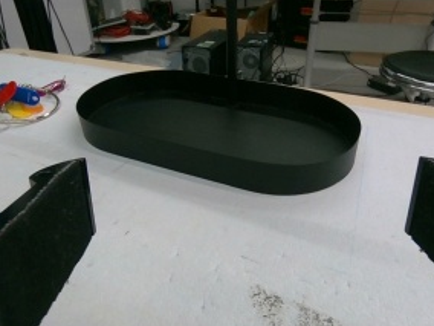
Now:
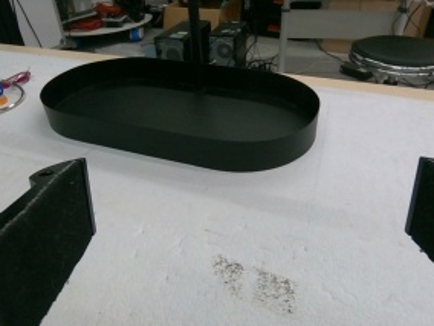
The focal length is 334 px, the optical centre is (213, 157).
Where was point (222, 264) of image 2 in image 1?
[260, 295]
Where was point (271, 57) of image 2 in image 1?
[297, 68]
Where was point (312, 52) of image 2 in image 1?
[339, 65]
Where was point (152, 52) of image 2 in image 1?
[178, 60]
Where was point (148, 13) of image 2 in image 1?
[176, 21]
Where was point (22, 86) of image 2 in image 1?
[57, 95]
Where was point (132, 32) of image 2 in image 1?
[159, 40]
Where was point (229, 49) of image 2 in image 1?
[256, 60]
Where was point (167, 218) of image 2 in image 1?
[202, 241]
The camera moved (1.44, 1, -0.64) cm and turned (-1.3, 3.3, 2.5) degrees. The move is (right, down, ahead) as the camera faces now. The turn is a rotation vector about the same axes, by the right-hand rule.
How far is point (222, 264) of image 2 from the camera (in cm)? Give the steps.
Match in image 1: (260, 295)
Lens distortion: small
Corrected for the turn = (260, 295) rotated by (1.3, -3.3, -2.5) degrees = (246, 284)
Shift in x = 246 - 222 = 24 px
Pixels from centre = 246 - 213 = 33 px
Depth = (focal length * move right - pixels from centre * move ahead) / shift = (334 * 1.44 - 33 * (-0.64)) / 24 = (480.96 - (-21.12)) / 24 = 502.08 / 24 = 20.9 cm
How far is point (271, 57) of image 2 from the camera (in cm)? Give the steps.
Match in image 1: (297, 68)
Lens distortion: small
Corrected for the turn = (297, 68) rotated by (1.3, -3.3, -2.5) degrees = (273, 58)
Shift in x = 273 - 271 = 2 px, too small to triangulate
Estimated depth: about 238.2 cm
